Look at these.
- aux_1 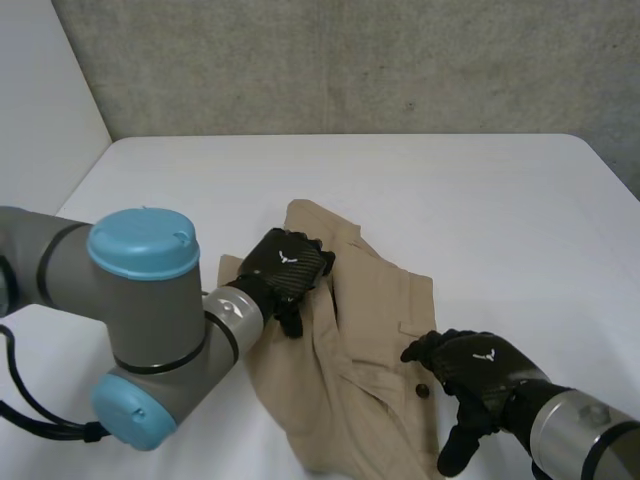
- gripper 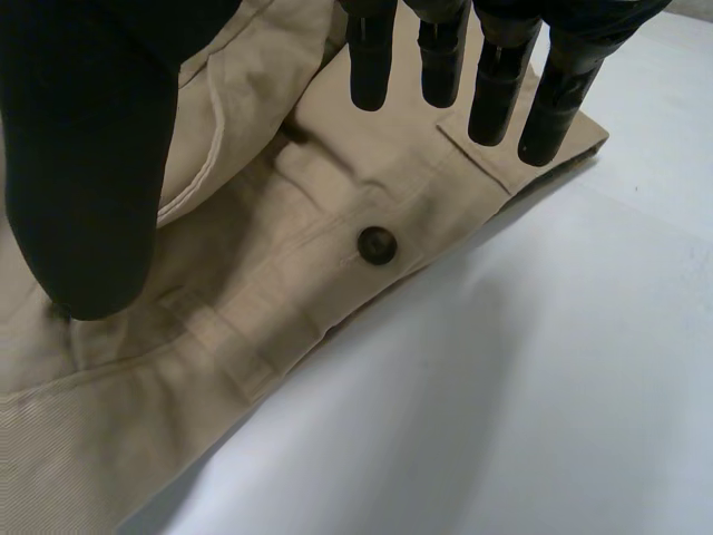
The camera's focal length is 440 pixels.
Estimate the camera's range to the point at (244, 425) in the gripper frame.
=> ~33.8 centimeters
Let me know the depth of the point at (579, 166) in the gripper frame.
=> ~46.2 centimeters
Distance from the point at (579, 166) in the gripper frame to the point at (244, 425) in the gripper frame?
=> ~41.5 centimeters
